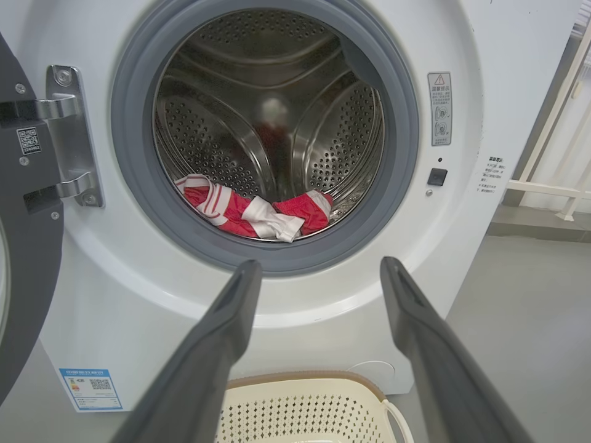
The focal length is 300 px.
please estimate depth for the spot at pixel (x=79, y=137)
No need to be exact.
0.31 meters.
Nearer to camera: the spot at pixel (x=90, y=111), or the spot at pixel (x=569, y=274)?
The spot at pixel (x=90, y=111).
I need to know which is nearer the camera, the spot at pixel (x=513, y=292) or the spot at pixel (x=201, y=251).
The spot at pixel (x=201, y=251).
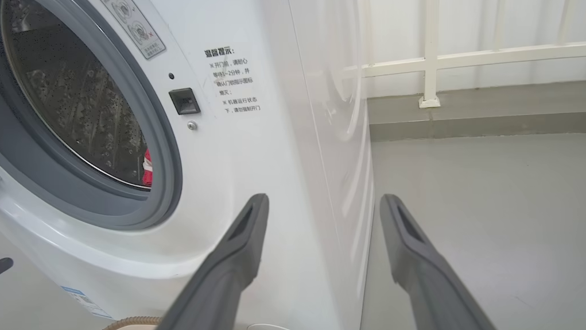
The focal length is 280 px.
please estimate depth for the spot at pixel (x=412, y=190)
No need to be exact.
0.75 meters.
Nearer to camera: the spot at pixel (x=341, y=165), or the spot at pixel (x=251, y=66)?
The spot at pixel (x=251, y=66).
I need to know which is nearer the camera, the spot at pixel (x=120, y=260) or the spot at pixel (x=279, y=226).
The spot at pixel (x=279, y=226).
